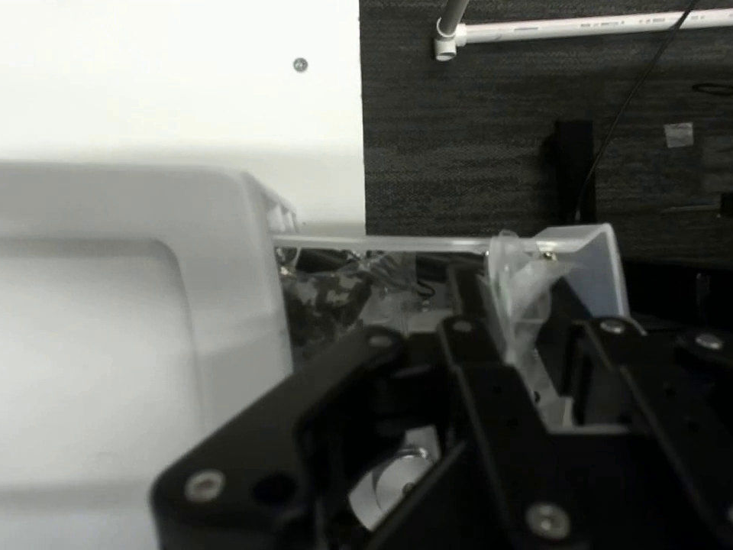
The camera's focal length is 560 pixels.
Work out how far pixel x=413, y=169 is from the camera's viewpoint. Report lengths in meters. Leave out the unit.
1.117

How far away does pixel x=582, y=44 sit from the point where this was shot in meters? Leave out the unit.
1.105

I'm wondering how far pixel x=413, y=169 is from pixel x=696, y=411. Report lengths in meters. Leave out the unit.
1.056

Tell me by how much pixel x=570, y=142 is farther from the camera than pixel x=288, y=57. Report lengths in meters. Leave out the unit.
0.760

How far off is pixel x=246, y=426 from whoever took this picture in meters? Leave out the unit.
0.094

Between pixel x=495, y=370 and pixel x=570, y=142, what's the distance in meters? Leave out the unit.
1.079

